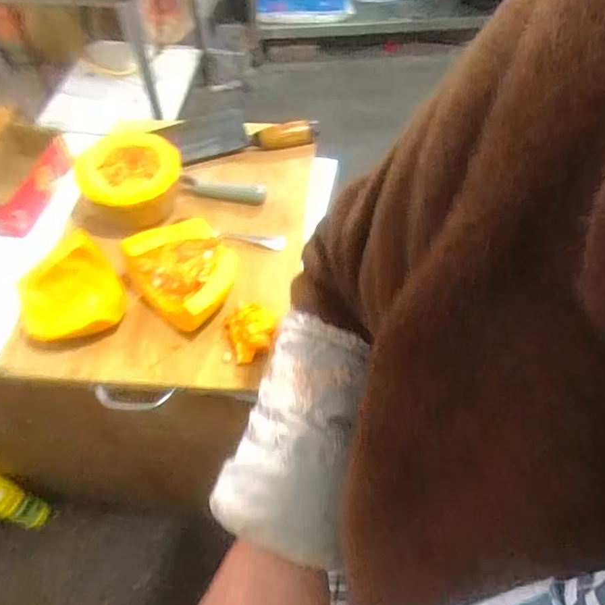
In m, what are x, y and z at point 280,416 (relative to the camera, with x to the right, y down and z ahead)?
(-0.014, 0.073, 0.315)

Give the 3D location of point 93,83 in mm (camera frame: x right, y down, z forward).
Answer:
(-862, -905, 2079)

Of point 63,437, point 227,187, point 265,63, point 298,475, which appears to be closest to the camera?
point 298,475

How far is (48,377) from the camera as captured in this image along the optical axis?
529 mm

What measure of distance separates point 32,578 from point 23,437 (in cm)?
50.8

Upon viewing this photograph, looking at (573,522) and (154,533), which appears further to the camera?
(154,533)

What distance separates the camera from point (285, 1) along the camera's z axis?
7.396 feet

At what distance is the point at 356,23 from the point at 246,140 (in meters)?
2.187

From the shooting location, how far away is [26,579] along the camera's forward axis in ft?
4.204

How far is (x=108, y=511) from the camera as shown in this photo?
1210mm

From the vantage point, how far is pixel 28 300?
0.537 m

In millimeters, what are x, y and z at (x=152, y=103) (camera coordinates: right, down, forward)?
(-559, -741, 1868)

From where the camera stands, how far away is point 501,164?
149 millimetres

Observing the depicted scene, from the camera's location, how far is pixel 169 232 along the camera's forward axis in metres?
0.558

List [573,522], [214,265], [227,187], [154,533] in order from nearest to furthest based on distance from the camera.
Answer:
[573,522]
[214,265]
[227,187]
[154,533]

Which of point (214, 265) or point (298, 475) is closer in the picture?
point (298, 475)

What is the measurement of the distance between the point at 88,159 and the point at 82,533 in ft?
3.182

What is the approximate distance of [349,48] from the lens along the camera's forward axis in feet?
8.127

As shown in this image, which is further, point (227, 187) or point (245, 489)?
point (227, 187)

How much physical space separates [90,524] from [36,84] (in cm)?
181.9

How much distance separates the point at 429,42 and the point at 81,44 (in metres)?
1.668

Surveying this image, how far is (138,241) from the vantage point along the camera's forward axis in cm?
53.8

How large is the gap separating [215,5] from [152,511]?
79.68 inches
